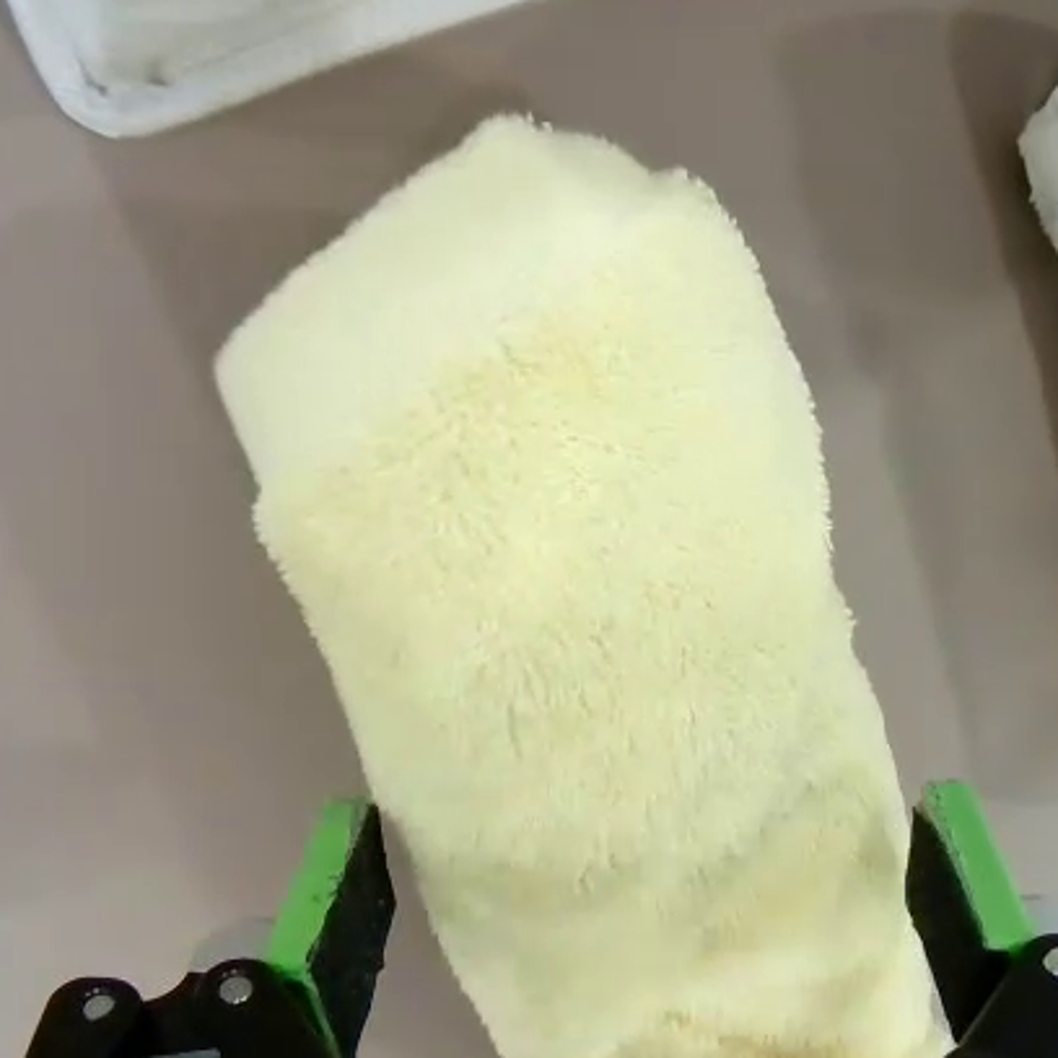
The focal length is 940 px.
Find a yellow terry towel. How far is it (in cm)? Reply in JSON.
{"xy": [522, 413], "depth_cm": 10.8}
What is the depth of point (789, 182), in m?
0.188
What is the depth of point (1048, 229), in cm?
20.1
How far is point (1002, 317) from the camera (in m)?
0.215
